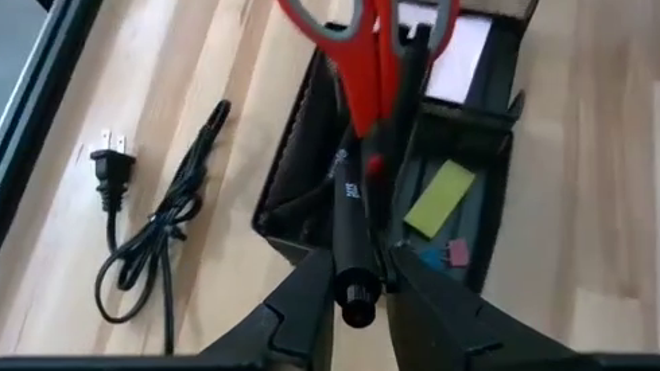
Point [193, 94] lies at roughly 31 centimeters from the camera.
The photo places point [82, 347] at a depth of 26 centimeters.
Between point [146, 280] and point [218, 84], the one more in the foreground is point [146, 280].
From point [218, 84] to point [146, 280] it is 14 centimeters.
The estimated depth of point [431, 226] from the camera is 25 centimeters.
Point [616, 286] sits 24 centimeters from the camera.
